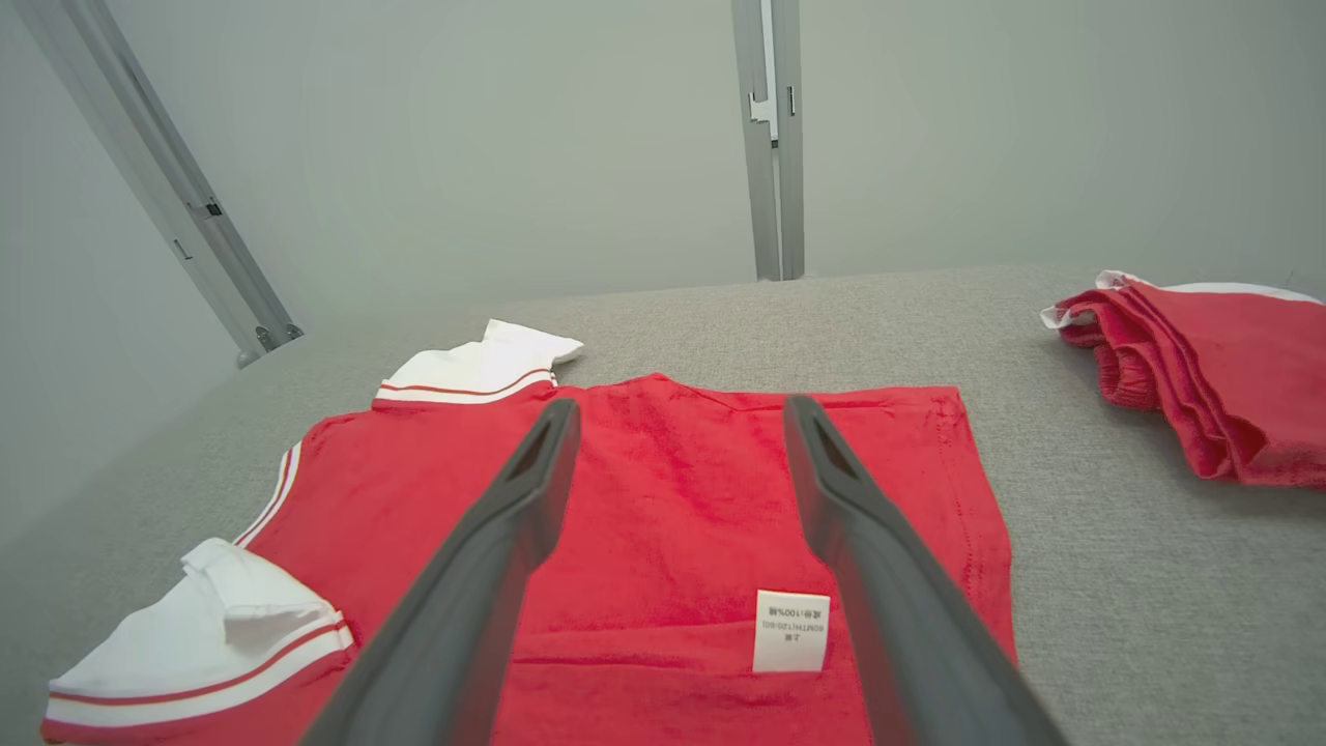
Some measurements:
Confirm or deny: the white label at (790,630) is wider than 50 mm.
no
